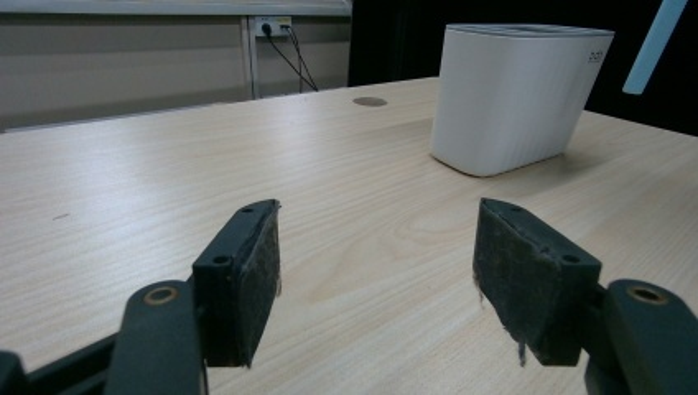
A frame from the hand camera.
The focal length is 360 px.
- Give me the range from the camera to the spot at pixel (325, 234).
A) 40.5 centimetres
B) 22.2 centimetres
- B) 22.2 centimetres
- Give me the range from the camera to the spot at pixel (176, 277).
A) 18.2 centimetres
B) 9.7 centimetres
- A) 18.2 centimetres
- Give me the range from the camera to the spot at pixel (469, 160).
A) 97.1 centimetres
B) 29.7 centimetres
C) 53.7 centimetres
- B) 29.7 centimetres
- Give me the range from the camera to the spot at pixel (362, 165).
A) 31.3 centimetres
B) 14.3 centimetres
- A) 31.3 centimetres
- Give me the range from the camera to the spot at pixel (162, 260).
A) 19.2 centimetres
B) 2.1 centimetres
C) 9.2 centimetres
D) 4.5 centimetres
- A) 19.2 centimetres
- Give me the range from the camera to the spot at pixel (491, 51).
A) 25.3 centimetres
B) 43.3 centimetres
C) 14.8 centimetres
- A) 25.3 centimetres
